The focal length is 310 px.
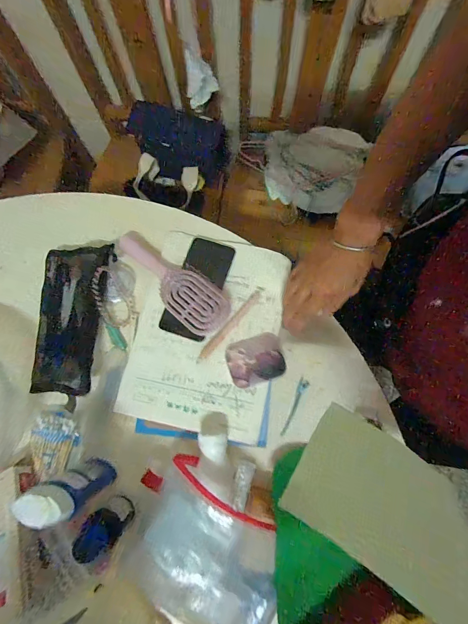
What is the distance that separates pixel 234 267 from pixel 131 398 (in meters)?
0.25

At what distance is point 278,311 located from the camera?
48.1 cm

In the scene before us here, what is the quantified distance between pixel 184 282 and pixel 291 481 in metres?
0.30

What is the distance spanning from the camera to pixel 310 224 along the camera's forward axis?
86.5 centimetres

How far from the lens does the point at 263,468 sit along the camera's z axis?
43.6 centimetres

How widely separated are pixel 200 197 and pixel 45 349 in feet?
1.94

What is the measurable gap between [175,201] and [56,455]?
26.66 inches

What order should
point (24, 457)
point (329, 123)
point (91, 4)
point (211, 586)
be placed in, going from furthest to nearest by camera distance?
point (329, 123)
point (91, 4)
point (24, 457)
point (211, 586)

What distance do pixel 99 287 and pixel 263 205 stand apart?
57.7 cm

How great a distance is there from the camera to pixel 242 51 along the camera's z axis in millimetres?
718

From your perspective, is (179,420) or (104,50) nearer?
(179,420)

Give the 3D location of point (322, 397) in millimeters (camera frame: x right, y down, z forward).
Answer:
(132, 127, 462)

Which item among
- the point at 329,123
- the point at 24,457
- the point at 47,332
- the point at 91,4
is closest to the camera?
the point at 24,457

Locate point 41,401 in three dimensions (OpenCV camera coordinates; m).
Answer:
(-0.277, 0.129, 0.447)

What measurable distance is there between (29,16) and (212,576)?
114.1cm

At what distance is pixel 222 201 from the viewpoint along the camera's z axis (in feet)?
2.91

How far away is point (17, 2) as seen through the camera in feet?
2.27

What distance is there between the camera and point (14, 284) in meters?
0.50

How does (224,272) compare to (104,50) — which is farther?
(104,50)

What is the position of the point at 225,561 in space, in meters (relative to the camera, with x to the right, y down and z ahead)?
(-0.010, 0.298, 0.371)

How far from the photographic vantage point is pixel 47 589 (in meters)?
0.35

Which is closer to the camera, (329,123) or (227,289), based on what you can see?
(227,289)

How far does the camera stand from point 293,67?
739 millimetres
